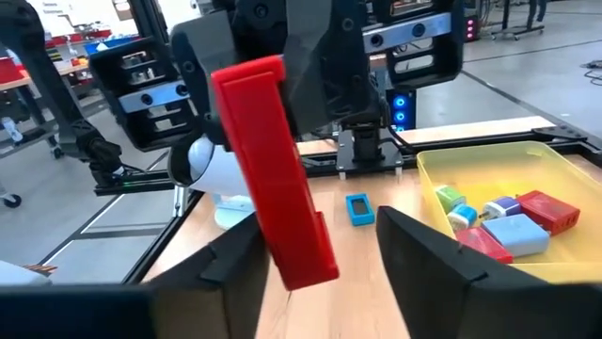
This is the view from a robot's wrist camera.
Aiming the tool tip at the blue block @ [514, 231] without moving forward requires 9.7 in to the right and 5.6 in down.
Lining my fingers up with the red block @ [555, 215] takes a sideways move of 12.1 in to the right.
The camera is separated from the blue block @ [514, 231] by 14.3 in.
